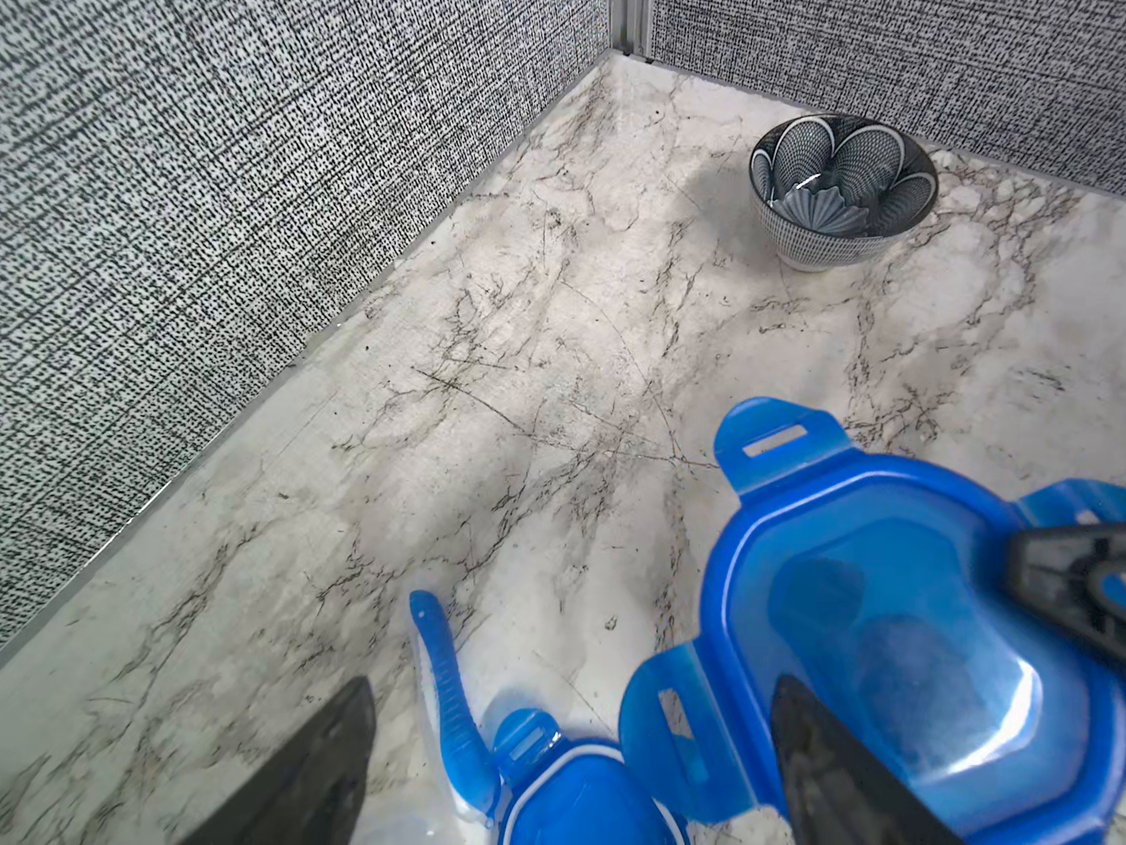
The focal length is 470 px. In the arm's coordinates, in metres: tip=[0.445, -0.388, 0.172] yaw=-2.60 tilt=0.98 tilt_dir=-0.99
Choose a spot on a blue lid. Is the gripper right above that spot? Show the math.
Blue lid: at (852, 596)
Where the gripper would land: (583, 707)
Gap right in the picture ≈ 0.079 m
Gap up in the picture ≈ 0.023 m
Picture right, in the arm's axes = (cos(yaw), sin(yaw)) = (cos(-2.60), sin(-2.60)) = (-0.857, -0.516)
Picture up, in the arm's axes = (-sin(yaw), cos(yaw)) = (0.516, -0.857)
Move = gap right · picture right + gap up · picture up = 0.079 · (-0.857, -0.516) + 0.023 · (0.516, -0.857) = (-0.056, -0.060) m
New position = tip + move = (0.445, -0.388) + (-0.056, -0.060) = (0.389, -0.448) m
Length of the move = √((-0.056)² + (-0.060)²) = 0.082 m
Lined up (within 0.02 m)? 0.082 ≥ 0.02, so no
